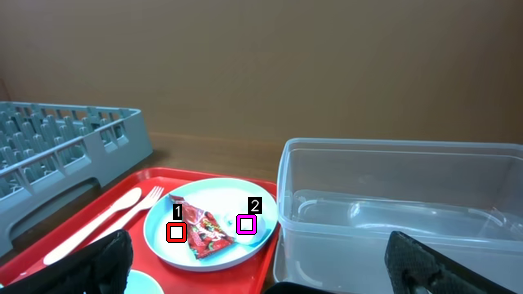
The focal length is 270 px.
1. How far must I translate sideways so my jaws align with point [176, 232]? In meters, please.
0.114 left
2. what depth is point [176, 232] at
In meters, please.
0.359
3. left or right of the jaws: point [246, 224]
left
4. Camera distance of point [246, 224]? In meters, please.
0.360
